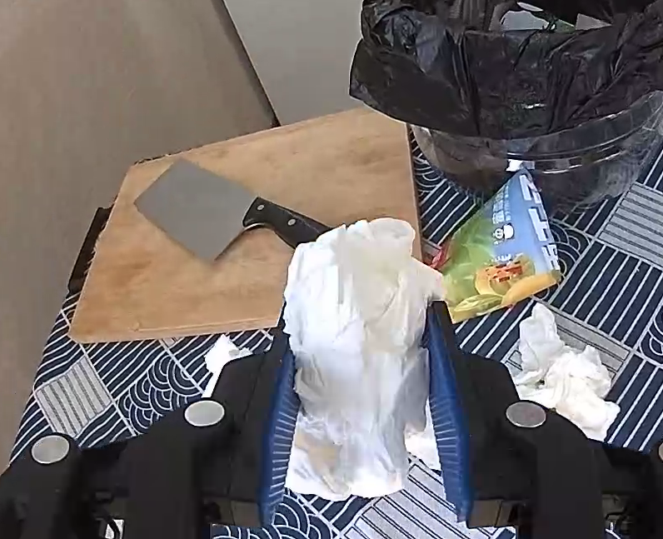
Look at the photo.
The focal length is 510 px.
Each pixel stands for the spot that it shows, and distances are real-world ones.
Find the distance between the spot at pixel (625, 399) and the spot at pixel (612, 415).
0.033 m

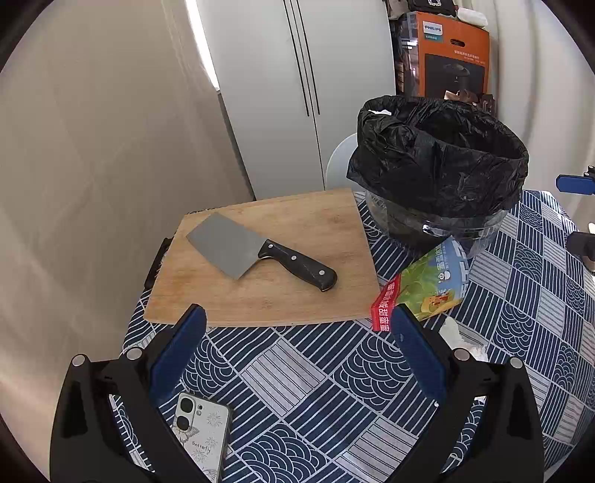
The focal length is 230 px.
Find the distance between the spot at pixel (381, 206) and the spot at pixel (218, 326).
0.272 m

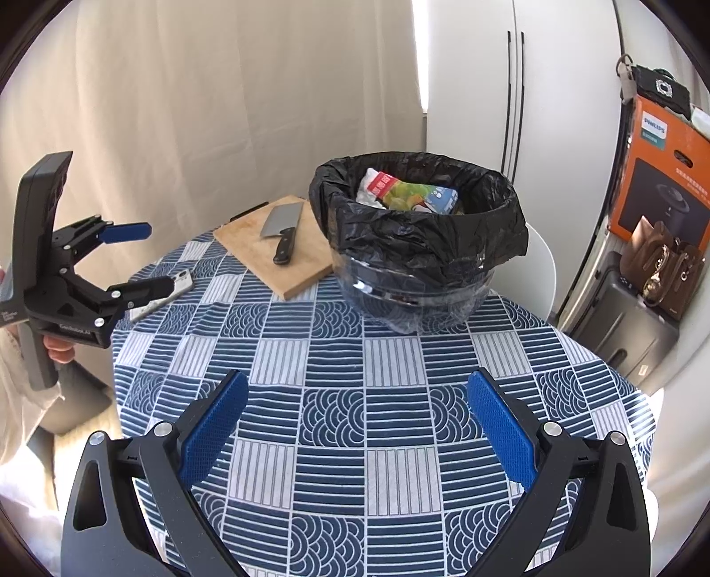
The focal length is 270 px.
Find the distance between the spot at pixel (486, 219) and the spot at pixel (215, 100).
0.841 m

